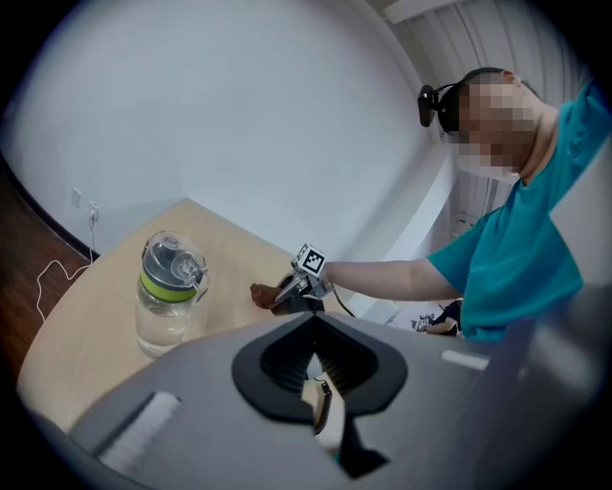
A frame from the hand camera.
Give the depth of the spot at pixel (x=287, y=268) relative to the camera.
721 mm
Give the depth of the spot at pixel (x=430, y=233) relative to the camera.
1928 mm
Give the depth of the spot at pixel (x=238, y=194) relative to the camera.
695 mm
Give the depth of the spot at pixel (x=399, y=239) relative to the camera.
1086 mm
